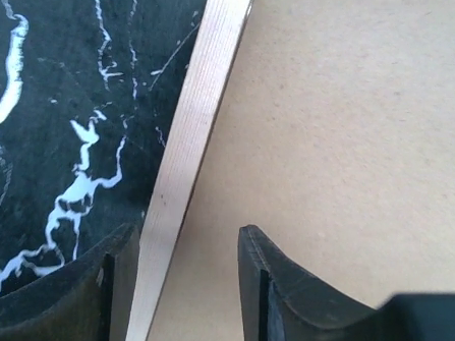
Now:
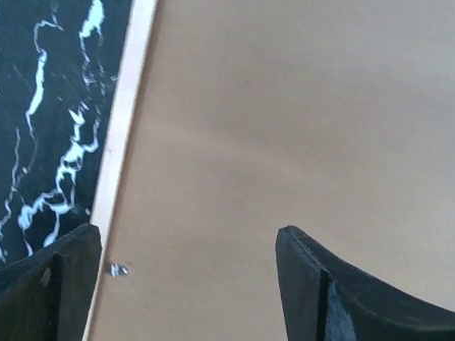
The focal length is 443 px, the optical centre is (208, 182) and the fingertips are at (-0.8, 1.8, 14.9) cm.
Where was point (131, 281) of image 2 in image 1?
out of view
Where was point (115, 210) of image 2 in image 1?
[166, 280]
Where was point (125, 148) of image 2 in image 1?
[190, 193]
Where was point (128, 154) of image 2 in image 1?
[195, 200]
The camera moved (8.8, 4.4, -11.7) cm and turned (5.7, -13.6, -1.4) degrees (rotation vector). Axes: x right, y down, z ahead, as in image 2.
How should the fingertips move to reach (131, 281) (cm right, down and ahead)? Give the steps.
Same point in image 1: out of view, so can't triangulate
Estimated depth ≈ 32.0 cm
Right of the camera = (x - centre x) × depth / focal length = (131 - 208) × 32.0 / 443 = -5.6 cm
Down from the camera = (y - centre y) × depth / focal length = (281 - 182) × 32.0 / 443 = 7.2 cm
Offset = (right, down, depth) - fingertips = (-5.6, 7.2, 32.0) - (-0.8, 1.8, 14.9) = (-4.8, 5.4, 17.1) cm
Would the fingertips close on that exact spot? no
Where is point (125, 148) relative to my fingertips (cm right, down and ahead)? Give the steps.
Same point in image 1: (190, 193)
Lens distortion: small
Corrected for the turn = (190, 193) rotated by (-5.7, 13.6, 1.4) degrees = (296, 239)
Disparity in x = 296 - 125 = 171 px
Pixels from centre = 296 - 208 = 88 px
Depth = (focal length × move right - pixels from centre × move ahead) / disparity = (443 × 8.8 - 88 × (-11.7)) / 171 = (3898.4 - (-1029.6)) / 171 = 4928 / 171 = 28.8 cm
Right of the camera = (x - centre x) × depth / focal length = (125 - 208) × 28.8 / 443 = -5.4 cm
Down from the camera = (y - centre y) × depth / focal length = (148 - 182) × 28.8 / 443 = -2.2 cm
Offset = (right, down, depth) - fingertips = (-5.4, -2.2, 28.8) - (-0.8, 1.8, 14.9) = (-4.6, -4.0, 13.9) cm
Would the fingertips close on that exact spot? no
